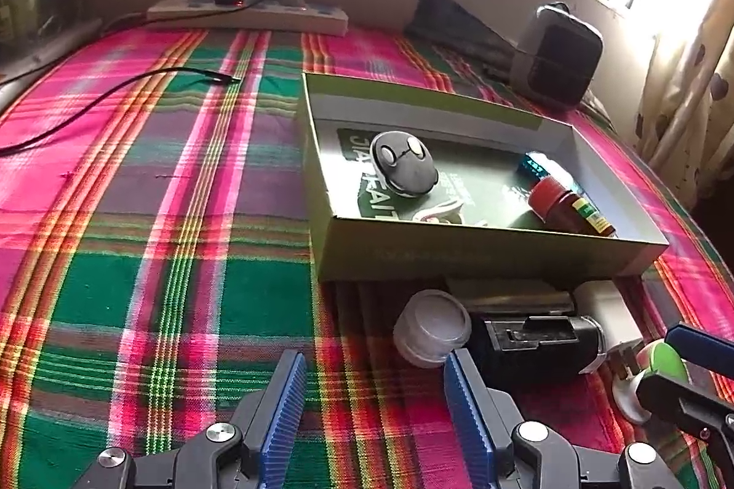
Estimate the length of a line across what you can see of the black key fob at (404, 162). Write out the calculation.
Real span ~ 4.2 cm
Edge pixels: (385, 131), (424, 194)
Apparent span = sqrt((424 - 385)**2 + (194 - 131)**2) = 74 px
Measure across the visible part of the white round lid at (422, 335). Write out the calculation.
Real span ~ 3.2 cm
Edge pixels: (402, 356), (458, 300)
Apparent span = sqrt((458 - 402)**2 + (356 - 300)**2) = 79 px
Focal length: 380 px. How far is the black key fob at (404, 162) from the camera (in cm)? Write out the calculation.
Distance from the camera = focal length * real span / apparent span = 380 * 4.2 / 74 = 21.6 cm
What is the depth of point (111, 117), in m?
0.204
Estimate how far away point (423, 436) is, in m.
0.126
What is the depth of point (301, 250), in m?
0.169
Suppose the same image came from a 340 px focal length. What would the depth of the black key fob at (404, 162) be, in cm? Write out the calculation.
Distance from the camera = focal length * real span / apparent span = 340 * 4.2 / 74 = 19.3 cm
